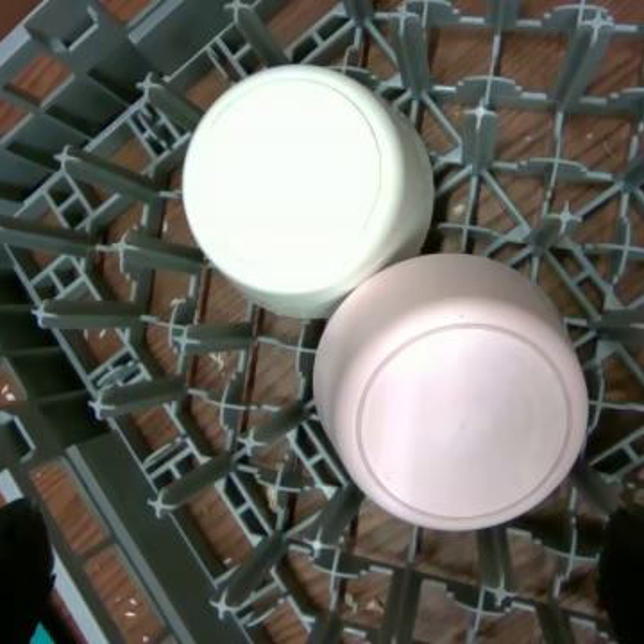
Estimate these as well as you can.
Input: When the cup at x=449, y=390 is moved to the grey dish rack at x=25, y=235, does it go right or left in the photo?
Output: Left
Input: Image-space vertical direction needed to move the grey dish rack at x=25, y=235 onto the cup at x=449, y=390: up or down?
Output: Down
